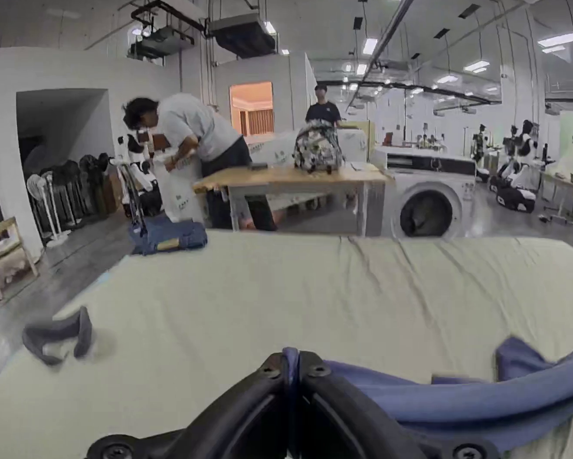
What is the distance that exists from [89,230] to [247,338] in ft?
12.798

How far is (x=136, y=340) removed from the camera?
407mm

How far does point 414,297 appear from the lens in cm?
51.9

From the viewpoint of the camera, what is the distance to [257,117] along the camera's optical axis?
19.751 ft

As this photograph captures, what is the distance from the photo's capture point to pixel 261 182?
1.136 metres

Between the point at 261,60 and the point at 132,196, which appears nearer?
the point at 132,196

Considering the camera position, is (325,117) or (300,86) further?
(300,86)

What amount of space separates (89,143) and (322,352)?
217.71 inches

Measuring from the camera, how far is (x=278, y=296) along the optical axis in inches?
21.96

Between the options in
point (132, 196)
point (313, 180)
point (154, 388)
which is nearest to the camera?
point (154, 388)

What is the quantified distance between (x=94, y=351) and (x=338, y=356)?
1.590 ft

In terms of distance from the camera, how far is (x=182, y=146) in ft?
4.858

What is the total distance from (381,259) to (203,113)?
4.764ft

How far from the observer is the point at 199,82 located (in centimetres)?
496.5

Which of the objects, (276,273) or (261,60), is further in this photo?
(261,60)

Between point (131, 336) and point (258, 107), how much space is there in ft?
21.194

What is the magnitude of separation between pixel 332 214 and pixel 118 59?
513.2 cm

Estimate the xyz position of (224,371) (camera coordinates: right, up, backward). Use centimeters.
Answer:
(-10.4, -23.5, -35.7)

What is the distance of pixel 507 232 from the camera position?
2.289 metres

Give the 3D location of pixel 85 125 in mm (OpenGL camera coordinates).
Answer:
(-3969, 2145, -3583)

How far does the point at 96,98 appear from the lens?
3381 millimetres

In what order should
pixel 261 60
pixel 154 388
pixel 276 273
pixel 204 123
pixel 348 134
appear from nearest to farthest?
1. pixel 154 388
2. pixel 276 273
3. pixel 204 123
4. pixel 348 134
5. pixel 261 60

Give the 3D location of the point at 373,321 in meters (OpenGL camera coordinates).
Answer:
(0.178, -0.186, -0.460)
